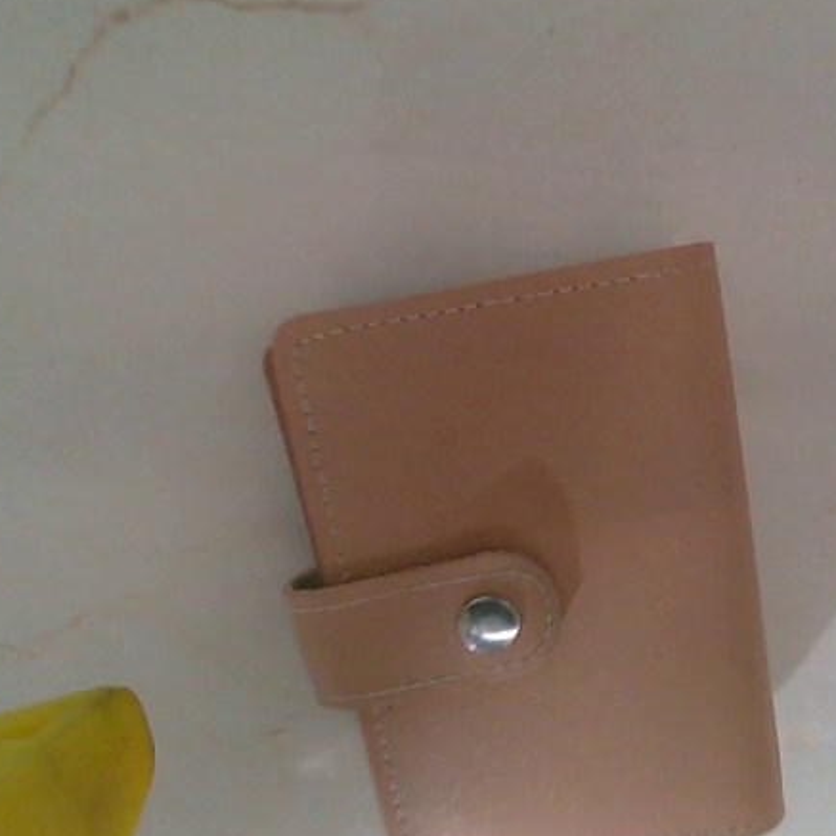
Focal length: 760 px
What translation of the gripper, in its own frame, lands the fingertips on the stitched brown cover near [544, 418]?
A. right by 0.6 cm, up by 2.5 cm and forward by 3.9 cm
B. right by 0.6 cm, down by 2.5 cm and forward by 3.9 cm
A.
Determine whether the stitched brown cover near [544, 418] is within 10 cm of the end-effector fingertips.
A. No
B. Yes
B.
